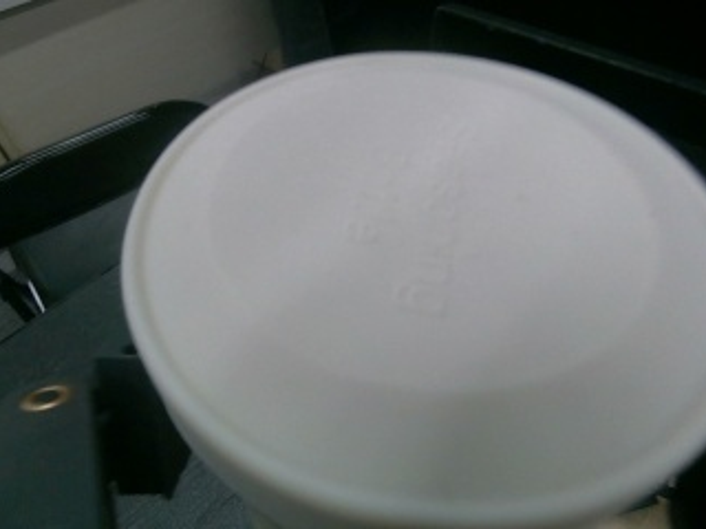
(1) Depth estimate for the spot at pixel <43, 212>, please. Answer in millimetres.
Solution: The camera is 685 mm from the spot at pixel <43, 212>.
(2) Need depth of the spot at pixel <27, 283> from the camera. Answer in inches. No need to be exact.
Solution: 32 in from the camera.
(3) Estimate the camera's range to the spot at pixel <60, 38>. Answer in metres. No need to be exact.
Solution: Estimated at 1.23 m.
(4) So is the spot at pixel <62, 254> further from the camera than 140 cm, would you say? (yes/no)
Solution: No
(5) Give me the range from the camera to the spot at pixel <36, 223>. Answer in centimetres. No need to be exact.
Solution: Roughly 69 cm from the viewpoint.
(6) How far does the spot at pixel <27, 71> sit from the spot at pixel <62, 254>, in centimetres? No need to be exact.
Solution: It's about 73 cm.
